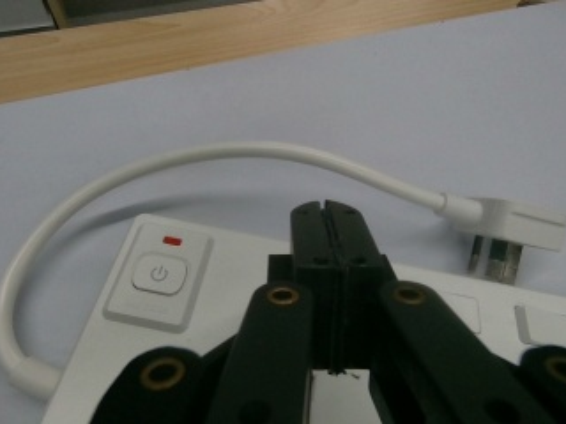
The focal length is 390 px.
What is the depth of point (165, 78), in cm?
23.4
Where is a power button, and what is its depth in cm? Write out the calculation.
Position in the image: (160, 272)
Edges: (135, 268), (185, 280)
Size in the image = √((185 - 135)² + (280 - 268)²) = 51 px
Real size ≈ 1.8 cm
Depth = focal length · real size / size in the image = 390 · 1.8 / 51 = 13.8 cm
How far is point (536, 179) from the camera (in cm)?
21.7
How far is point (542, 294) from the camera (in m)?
0.15
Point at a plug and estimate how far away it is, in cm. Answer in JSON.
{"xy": [515, 225], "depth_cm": 15.5}
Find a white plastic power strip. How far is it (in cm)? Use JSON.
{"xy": [190, 269], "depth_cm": 13.9}
